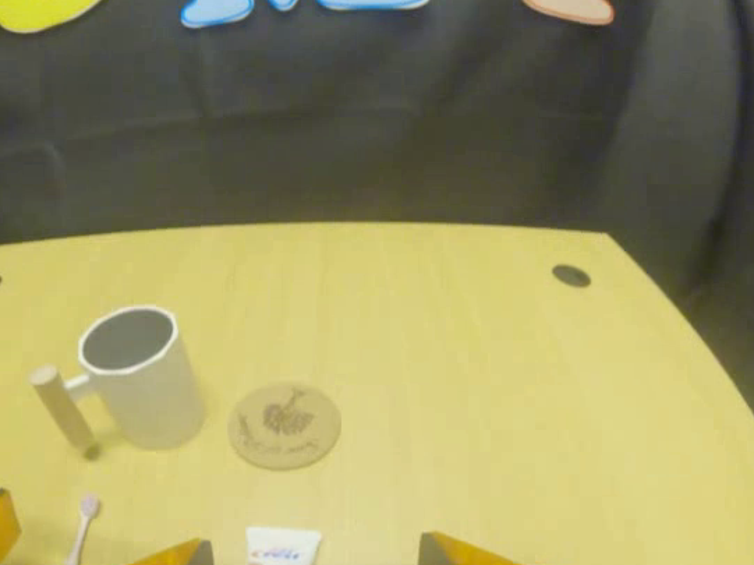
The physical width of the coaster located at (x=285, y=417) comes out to 0.094 m.
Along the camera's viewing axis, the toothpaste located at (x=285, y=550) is 0.268 m out.
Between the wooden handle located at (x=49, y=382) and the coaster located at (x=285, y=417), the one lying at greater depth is the coaster.
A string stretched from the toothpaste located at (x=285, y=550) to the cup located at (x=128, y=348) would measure 0.229 m.
